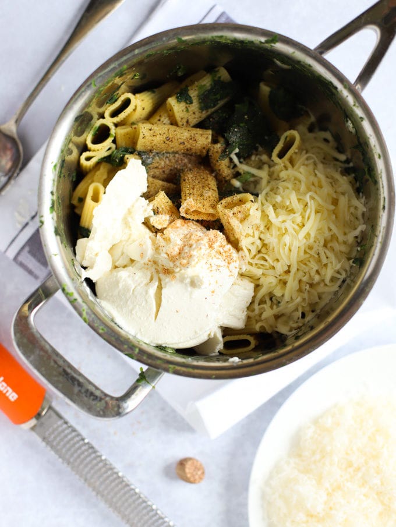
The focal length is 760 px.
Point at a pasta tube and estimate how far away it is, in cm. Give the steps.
Position in the image: (172, 138)
Edge pixels: (135, 136), (210, 142)
Apparent size = sqrt((210 - 135)^2 + (142 - 136)^2) = 75 px
Physical size: about 4.9 cm
Distance = focal length * physical size / apparent size = 760 * 4.9 / 75 = 49.7 cm
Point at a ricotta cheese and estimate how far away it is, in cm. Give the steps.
Position in the image: (162, 271)
Edge pixels: (97, 208), (235, 328)
Apparent size = sqrt((235 - 97)^2 + (328 - 208)^2) = 183 px
Physical size: about 11.5 cm
Distance = focal length * physical size / apparent size = 760 * 11.5 / 183 = 47.8 cm
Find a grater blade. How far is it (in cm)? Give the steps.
Position in the image: (98, 472)
Edge pixels: (40, 417), (175, 526)
Apparent size = sqrt((175 - 40)^2 + (526 - 417)^2) = 174 px
Physical size: about 13.5 cm
Distance = focal length * physical size / apparent size = 760 * 13.5 / 174 = 59.0 cm
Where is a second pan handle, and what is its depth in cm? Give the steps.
Position in the image: (66, 370)
Edge pixels: (16, 316), (128, 411)
Apparent size = sqrt((128 - 16)^2 + (411 - 316)^2) = 147 px
Physical size: about 9.4 cm
Distance = focal length * physical size / apparent size = 760 * 9.4 / 147 = 48.6 cm
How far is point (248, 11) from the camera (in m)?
0.566
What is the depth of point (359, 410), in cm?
58.9
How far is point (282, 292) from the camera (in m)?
0.491
